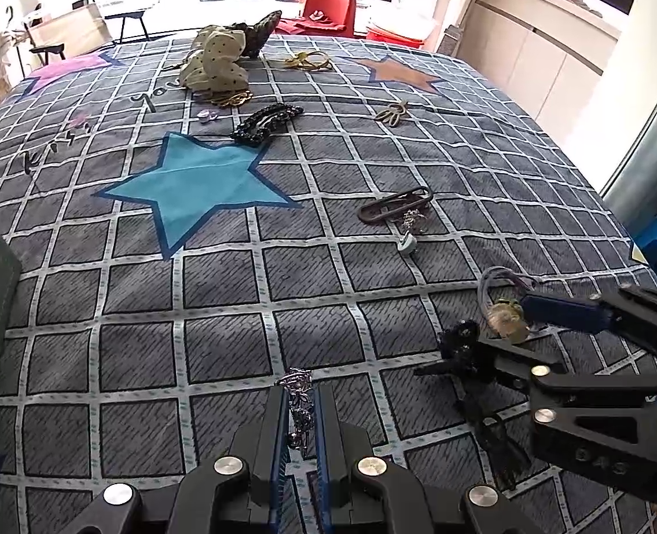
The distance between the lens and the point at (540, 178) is 31.6 cm.
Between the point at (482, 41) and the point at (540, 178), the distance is 187.0 cm.
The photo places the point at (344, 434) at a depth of 9.2 cm.
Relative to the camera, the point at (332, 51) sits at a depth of 44.9 cm.
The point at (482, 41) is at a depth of 159.7 cm.
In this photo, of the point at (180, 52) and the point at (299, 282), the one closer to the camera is the point at (299, 282).
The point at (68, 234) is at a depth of 17.7 cm.
